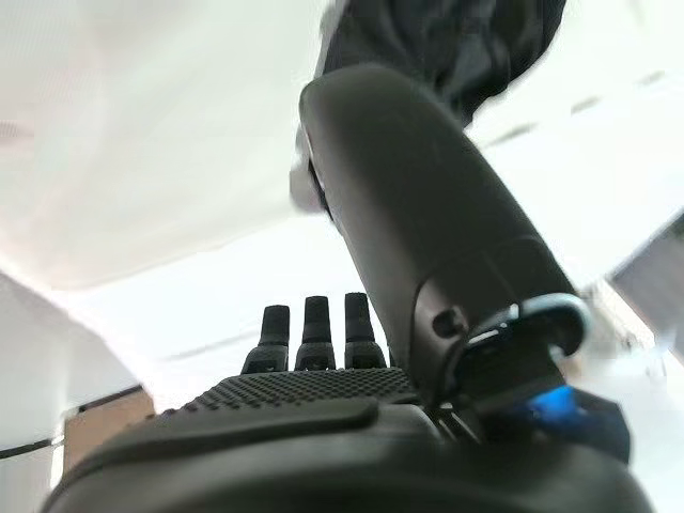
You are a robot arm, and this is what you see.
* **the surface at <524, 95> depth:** 453 mm
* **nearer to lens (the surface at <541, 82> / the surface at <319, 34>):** The surface at <319, 34>
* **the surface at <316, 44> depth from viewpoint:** 337 mm
